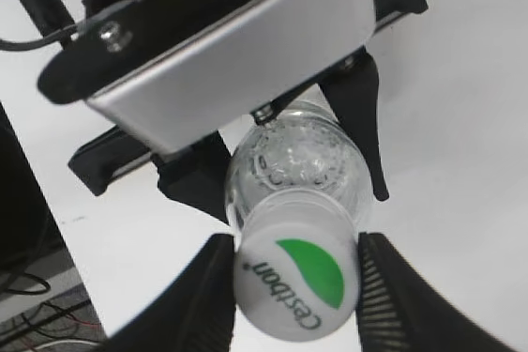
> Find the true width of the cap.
2.9 cm
